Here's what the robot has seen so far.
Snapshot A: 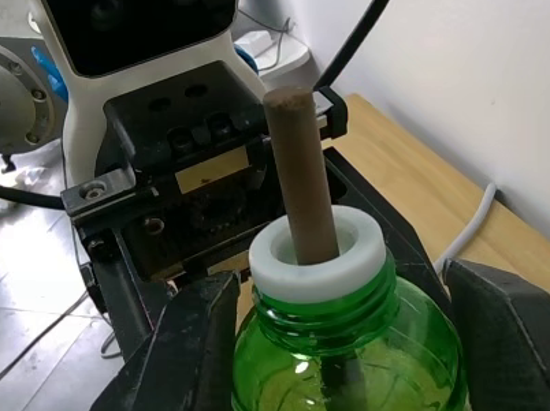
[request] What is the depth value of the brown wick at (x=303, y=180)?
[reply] 74mm.
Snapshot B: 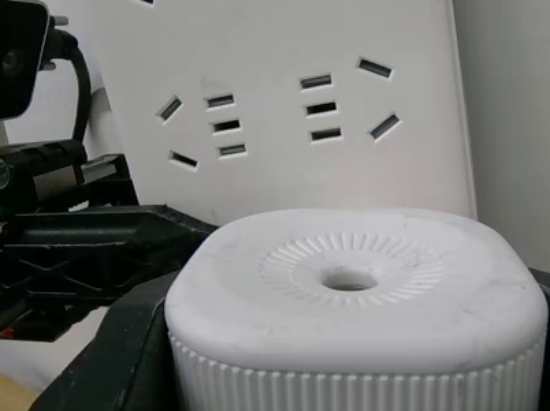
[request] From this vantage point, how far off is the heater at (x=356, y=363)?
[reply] 62mm.
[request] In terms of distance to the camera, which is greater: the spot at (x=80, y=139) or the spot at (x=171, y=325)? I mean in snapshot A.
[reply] The spot at (x=80, y=139).
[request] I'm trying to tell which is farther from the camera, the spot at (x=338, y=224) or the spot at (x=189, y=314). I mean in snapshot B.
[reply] The spot at (x=338, y=224).
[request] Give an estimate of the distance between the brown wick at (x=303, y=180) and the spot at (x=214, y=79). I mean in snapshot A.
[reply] 80mm.
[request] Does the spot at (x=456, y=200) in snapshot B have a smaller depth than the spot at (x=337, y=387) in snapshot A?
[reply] No.
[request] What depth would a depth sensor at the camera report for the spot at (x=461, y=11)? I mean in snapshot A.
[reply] 375mm.
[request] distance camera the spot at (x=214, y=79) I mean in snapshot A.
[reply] 145mm.
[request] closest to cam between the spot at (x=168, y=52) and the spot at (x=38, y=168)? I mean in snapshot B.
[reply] The spot at (x=168, y=52).
